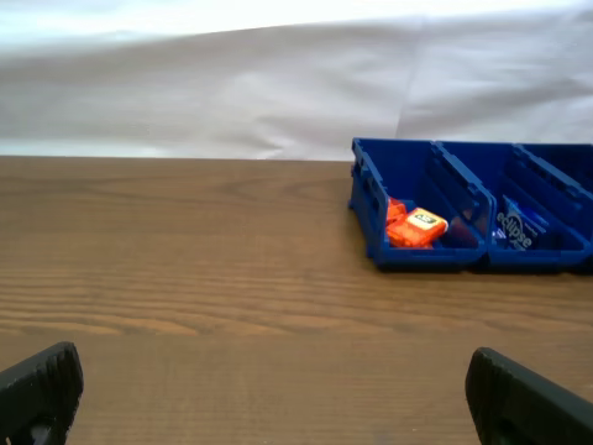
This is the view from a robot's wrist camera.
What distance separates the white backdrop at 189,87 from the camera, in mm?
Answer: ~552 mm
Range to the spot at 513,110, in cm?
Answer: ~61.5 cm
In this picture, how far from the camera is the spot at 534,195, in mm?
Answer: ~458 mm
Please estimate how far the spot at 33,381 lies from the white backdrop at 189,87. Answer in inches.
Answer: ~20.9 in
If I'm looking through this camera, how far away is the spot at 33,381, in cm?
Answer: ~7.9 cm
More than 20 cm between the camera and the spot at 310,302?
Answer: yes
